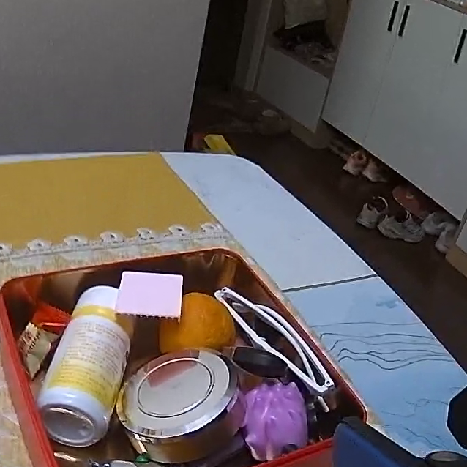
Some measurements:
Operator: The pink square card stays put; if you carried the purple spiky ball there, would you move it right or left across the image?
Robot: left
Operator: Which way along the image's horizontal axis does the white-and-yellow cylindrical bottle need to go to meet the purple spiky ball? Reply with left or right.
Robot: right
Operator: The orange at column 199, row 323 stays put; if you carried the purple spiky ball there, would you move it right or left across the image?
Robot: left
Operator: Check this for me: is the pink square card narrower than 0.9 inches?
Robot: no
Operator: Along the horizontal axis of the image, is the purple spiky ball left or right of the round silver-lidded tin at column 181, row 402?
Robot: right
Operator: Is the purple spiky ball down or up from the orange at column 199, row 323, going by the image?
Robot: down
